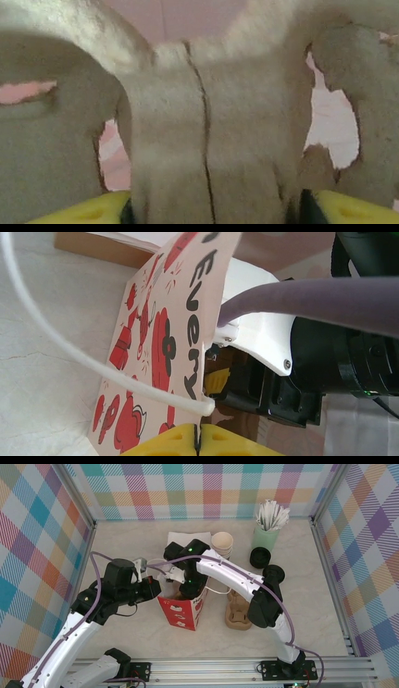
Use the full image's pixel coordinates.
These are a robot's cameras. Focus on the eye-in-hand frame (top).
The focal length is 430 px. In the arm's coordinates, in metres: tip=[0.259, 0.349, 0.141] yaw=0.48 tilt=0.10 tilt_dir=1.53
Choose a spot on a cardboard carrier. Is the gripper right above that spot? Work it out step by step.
Cardboard carrier: pixel (395, 115)
Where the gripper would land: (221, 212)
Offset right in the picture ≈ 0.038 m
Offset up in the picture ≈ 0.020 m
Picture right, in the arm's axes = (cos(yaw), sin(yaw)) = (cos(0.48), sin(0.48)) = (0.887, 0.462)
Picture up, in the arm's axes = (-sin(yaw), cos(yaw)) = (-0.462, 0.887)
Move = offset right * picture right + offset up * picture up = 0.038 * (0.887, 0.462) + 0.020 * (-0.462, 0.887) = (0.024, 0.035) m
Target = tip + move = (0.259, 0.349) + (0.024, 0.035) = (0.283, 0.384) m
Distance to move = sqrt(0.024^2 + 0.035^2) = 0.042 m
Lined up (within 0.02 m)? 0.042 >= 0.02, so no
